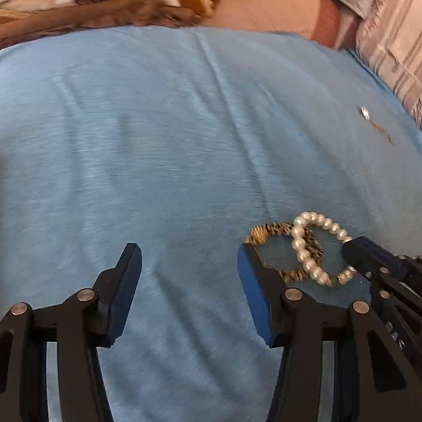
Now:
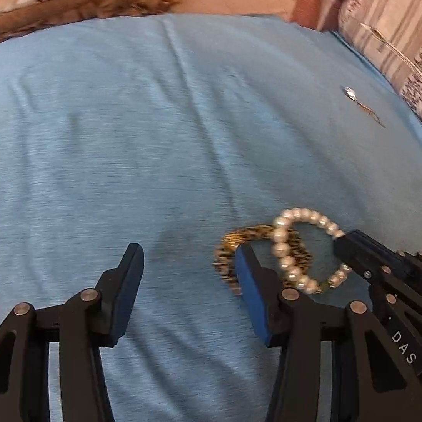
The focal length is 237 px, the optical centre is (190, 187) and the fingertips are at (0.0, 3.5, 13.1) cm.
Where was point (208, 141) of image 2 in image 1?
[245, 151]
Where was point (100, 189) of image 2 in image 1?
[153, 187]
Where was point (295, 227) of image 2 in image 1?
[310, 227]
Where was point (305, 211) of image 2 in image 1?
[320, 217]
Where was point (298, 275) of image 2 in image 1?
[313, 266]
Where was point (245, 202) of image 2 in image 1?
[276, 206]
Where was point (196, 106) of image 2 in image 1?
[233, 119]
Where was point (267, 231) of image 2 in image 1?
[287, 228]
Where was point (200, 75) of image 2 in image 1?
[236, 90]
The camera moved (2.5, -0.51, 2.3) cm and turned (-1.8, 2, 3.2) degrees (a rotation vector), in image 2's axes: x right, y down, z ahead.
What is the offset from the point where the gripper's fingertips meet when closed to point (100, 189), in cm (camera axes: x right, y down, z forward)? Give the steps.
Same point in image 1: (153, 187)
Lens distortion: too large to triangulate
Depth by eye ≈ 14.4 cm
Right of the camera ≈ -5.7 cm
Down from the camera ≈ 0.1 cm
From the fingertips = (right, down, depth) - fingertips = (-5.7, 0.1, 14.4) - (0.0, 3.5, 13.1) = (-5.7, -3.4, 1.3) cm
If I closed now, would that point be between the fingertips? no
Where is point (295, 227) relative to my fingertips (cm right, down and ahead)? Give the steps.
Same point in image 1: (310, 227)
Lens distortion: too large to triangulate
Depth by eye ≈ 15.0 cm
Right of the camera ≈ 7.2 cm
Down from the camera ≈ 2.7 cm
From the fingertips = (right, down, depth) - fingertips = (7.2, 2.7, 15.0) - (0.0, 3.5, 13.1) = (7.2, -0.8, 1.9) cm
If I closed now, would that point be between the fingertips? no
